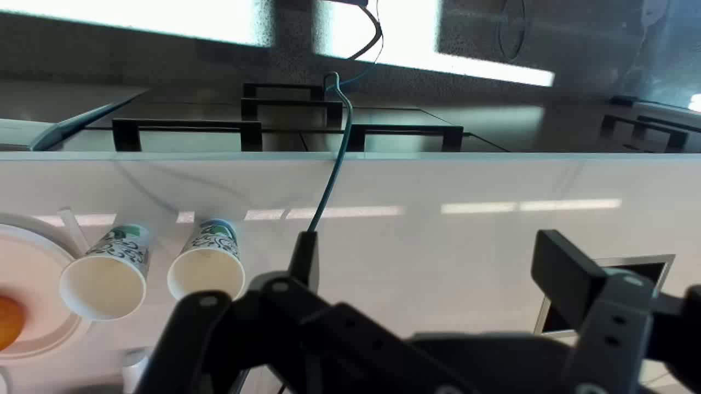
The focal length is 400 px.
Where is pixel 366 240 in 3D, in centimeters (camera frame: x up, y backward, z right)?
(-6.5, -63.4, 2.2)

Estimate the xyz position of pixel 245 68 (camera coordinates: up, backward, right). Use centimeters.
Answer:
(42.7, -130.4, -35.0)

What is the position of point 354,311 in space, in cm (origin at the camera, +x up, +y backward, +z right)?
(-2.7, -9.7, 0.0)

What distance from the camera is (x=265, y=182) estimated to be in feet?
1.843

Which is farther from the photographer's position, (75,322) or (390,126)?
(390,126)

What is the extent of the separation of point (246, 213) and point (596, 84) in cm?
162.5

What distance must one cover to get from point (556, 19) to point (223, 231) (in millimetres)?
1501

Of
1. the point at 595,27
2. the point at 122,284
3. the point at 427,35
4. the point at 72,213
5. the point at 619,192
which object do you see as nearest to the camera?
the point at 122,284

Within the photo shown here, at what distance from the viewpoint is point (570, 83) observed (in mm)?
1599

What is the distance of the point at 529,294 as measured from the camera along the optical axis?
29.89 inches

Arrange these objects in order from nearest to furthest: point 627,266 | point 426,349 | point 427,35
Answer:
point 426,349 < point 627,266 < point 427,35

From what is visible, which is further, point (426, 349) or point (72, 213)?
point (72, 213)

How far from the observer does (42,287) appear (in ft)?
1.807

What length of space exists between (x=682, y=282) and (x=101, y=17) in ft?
5.297

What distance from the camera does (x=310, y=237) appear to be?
0.152 meters

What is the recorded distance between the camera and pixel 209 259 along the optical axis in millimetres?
483

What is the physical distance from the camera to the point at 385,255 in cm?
65.4

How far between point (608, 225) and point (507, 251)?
201 millimetres

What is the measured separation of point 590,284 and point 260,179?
0.482m

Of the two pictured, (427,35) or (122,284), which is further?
(427,35)

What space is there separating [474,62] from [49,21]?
1353mm

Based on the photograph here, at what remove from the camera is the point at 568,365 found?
3.00 inches

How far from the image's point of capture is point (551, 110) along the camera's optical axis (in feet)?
5.333
